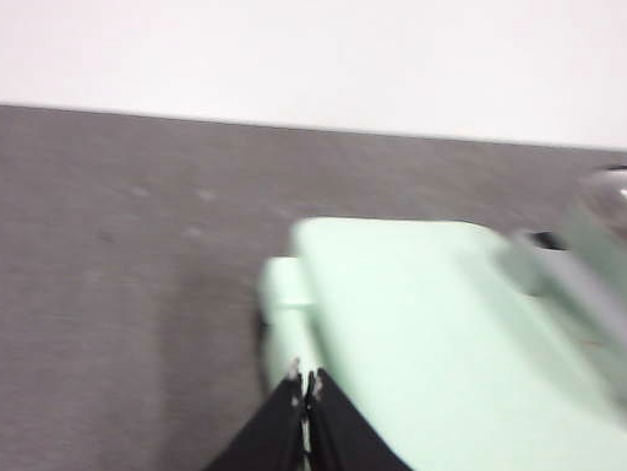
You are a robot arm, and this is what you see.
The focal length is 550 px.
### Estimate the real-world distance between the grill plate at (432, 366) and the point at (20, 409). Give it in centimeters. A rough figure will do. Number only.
24

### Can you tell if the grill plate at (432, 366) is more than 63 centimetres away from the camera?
no

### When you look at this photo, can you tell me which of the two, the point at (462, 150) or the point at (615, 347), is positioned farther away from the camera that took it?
point at (462, 150)

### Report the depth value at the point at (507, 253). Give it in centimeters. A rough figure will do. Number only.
37

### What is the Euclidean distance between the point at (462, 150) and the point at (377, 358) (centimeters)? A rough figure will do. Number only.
57

